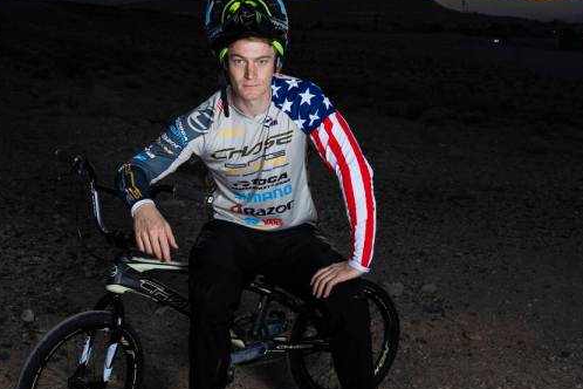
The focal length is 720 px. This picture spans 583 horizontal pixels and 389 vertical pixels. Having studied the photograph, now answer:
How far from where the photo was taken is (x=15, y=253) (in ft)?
20.4

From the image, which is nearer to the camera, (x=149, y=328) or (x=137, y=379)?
(x=137, y=379)

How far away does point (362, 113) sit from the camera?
16361 millimetres

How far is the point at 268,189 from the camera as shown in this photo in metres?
3.84

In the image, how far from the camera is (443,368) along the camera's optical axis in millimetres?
4869

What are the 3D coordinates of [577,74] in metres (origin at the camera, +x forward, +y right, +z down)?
(28.01, 10.72, -4.49)

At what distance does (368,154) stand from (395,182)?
1.83 m

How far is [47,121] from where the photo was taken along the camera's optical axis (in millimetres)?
12145

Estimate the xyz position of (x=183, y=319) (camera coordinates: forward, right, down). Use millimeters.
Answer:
(5310, -807, 929)

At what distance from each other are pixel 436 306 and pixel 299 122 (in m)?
2.62

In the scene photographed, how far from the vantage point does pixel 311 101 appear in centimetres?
373

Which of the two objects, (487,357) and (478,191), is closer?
(487,357)

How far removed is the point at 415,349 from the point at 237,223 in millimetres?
1906

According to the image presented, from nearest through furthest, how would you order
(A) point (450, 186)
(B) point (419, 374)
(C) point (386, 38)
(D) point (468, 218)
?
1. (B) point (419, 374)
2. (D) point (468, 218)
3. (A) point (450, 186)
4. (C) point (386, 38)

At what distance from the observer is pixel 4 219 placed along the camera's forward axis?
704 cm

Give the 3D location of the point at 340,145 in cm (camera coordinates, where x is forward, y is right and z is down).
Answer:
(367, 24, -24)

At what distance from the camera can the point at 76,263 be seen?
612cm

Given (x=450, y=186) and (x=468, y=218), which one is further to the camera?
(x=450, y=186)

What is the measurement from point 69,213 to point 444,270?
12.5ft

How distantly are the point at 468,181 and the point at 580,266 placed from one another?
3.51 meters

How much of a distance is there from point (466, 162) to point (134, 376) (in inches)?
338

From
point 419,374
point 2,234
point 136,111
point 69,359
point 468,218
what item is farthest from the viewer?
point 136,111

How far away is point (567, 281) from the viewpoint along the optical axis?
252 inches
